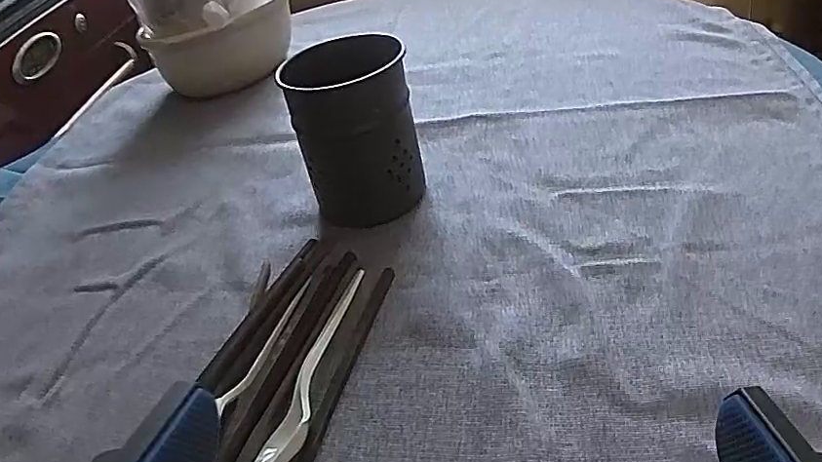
Does the width of the black cup exceed 0.1 meters?
[a] No
[b] Yes
=> a
